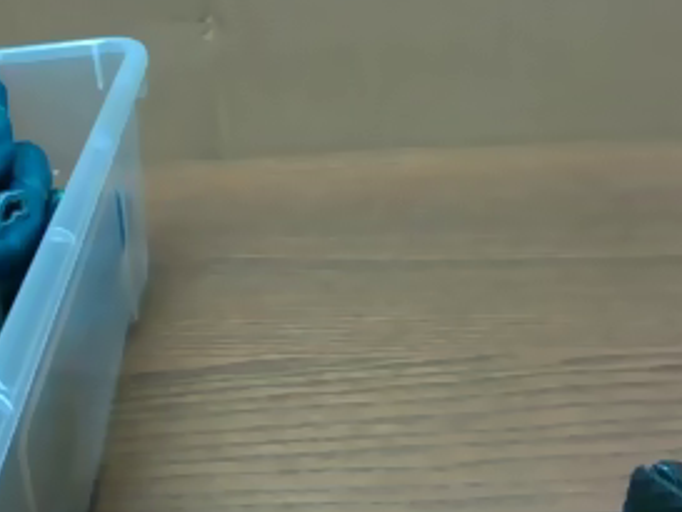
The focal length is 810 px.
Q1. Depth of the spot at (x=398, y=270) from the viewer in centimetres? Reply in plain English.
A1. About 48.0 cm.

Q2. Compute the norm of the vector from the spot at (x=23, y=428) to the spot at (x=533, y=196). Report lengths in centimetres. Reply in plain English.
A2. About 41.8 cm.

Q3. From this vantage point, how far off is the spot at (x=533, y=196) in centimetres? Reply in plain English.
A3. Close to 55.3 cm.

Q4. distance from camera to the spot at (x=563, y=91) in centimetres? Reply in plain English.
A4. 61.8 cm, roughly.

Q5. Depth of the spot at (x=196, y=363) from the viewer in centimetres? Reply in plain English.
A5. The depth is 41.2 cm.

